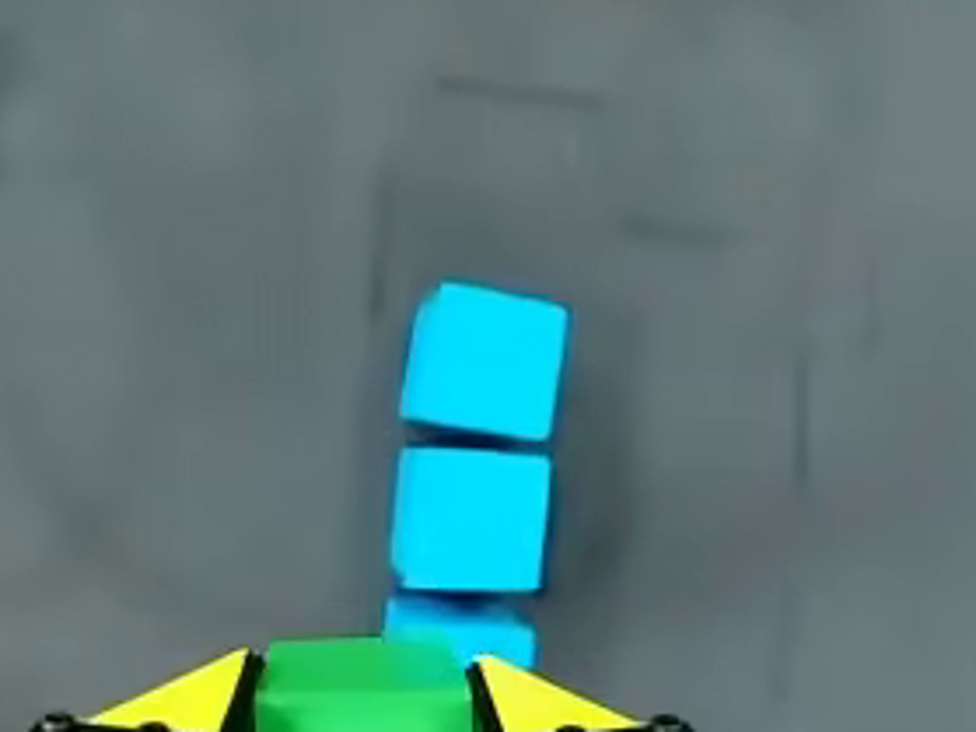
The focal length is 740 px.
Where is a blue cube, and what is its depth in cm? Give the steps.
Pixel: (488, 348)
Edges: (411, 348), (563, 376)
Size in pixels = √((563 - 411)² + (376 - 348)²) = 155 px
Actual size ≈ 3.4 cm
Depth = focal length × actual size / size in pixels = 740 × 3.4 / 155 = 16.2 cm
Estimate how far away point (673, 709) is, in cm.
18.5
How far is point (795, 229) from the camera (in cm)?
19.8
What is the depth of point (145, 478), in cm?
17.6
